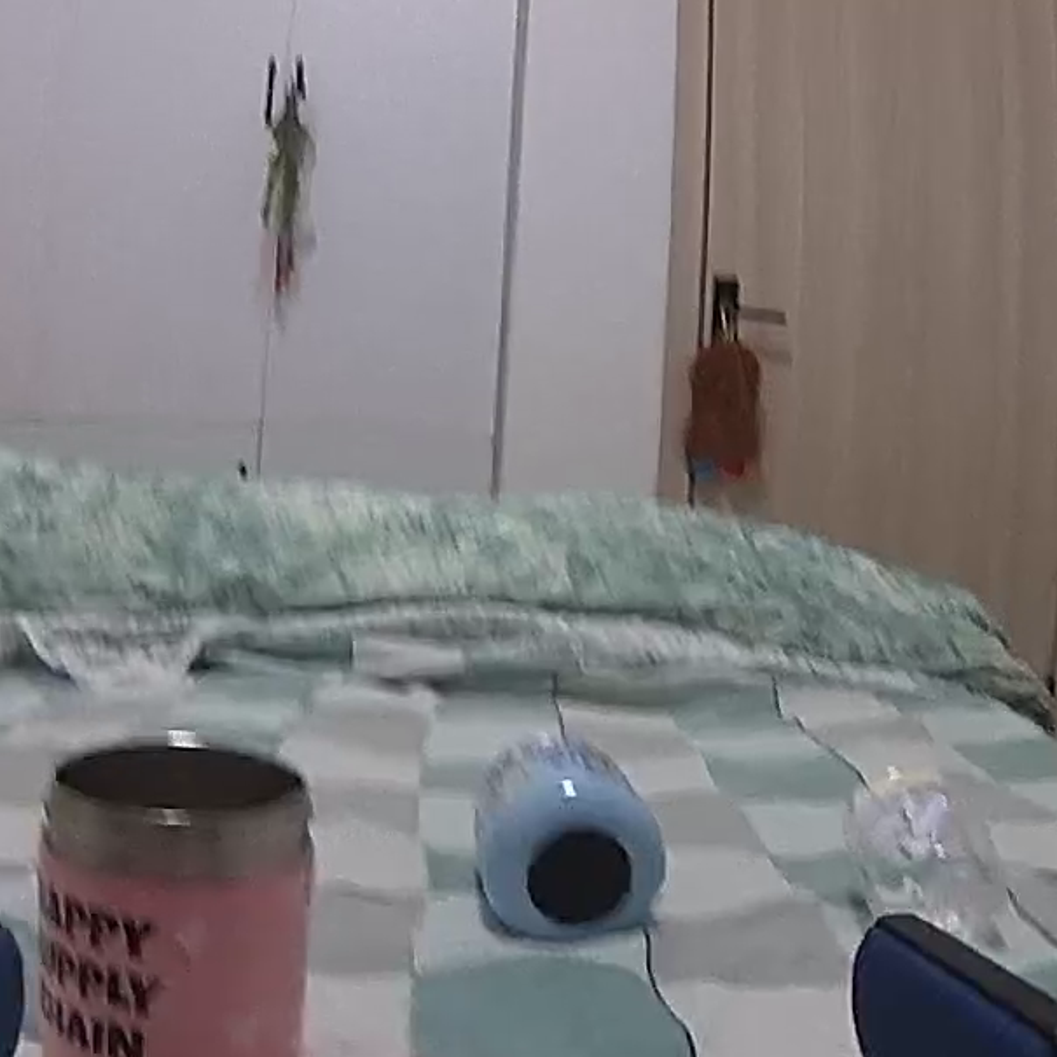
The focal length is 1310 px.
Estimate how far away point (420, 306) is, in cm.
235.6
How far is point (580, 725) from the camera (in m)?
1.033
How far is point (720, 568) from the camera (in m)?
1.258
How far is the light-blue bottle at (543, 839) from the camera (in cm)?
57.7
